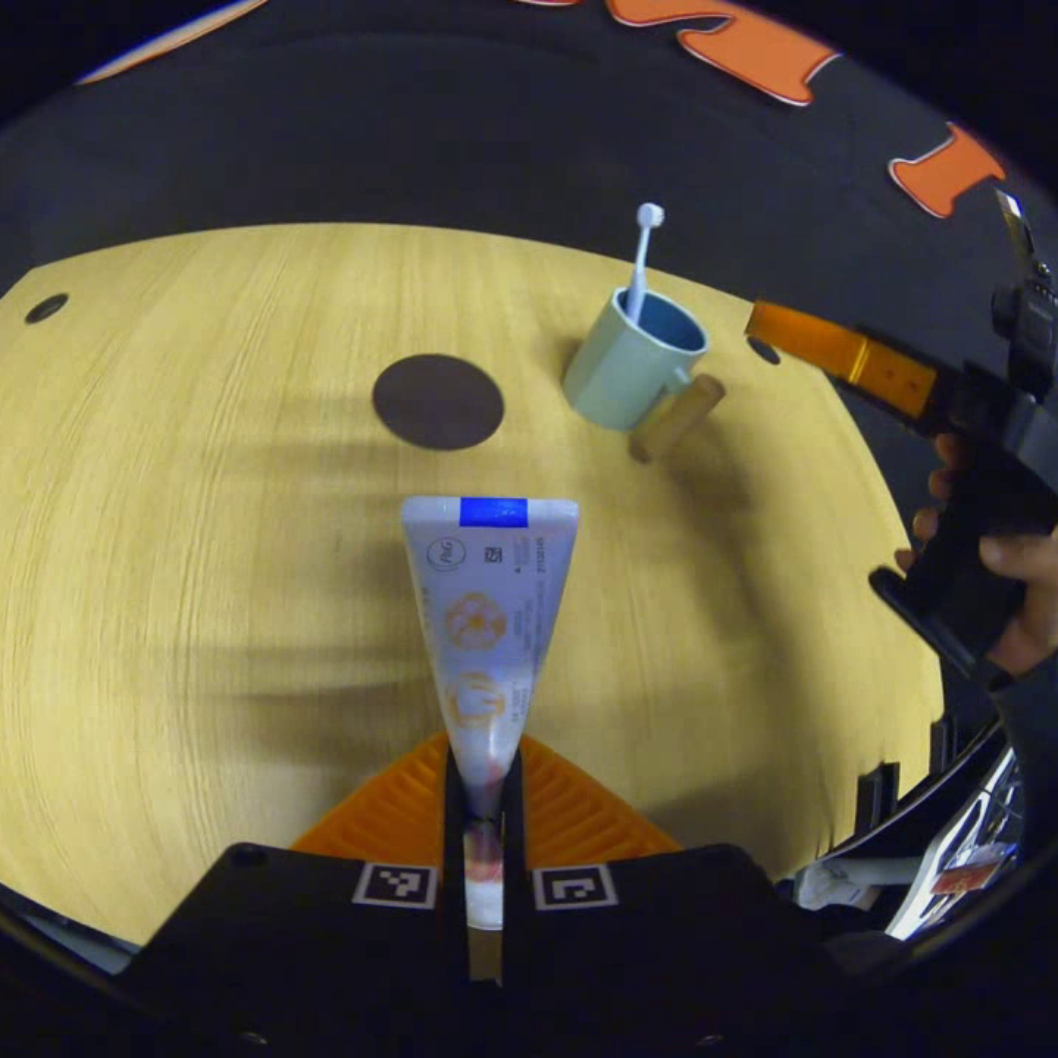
Tell me if the dark round coaster at x=434, y=391 is wider than 6.8 cm. Answer in JSON. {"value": true}
distance from camera to the light blue cup at x=631, y=365? Give it in centimeters. Answer in JSON. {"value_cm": 28.3}
I'd like the distance from the camera to the dark round coaster at x=434, y=391. Give it in centimeters. Answer in JSON. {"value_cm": 31.5}
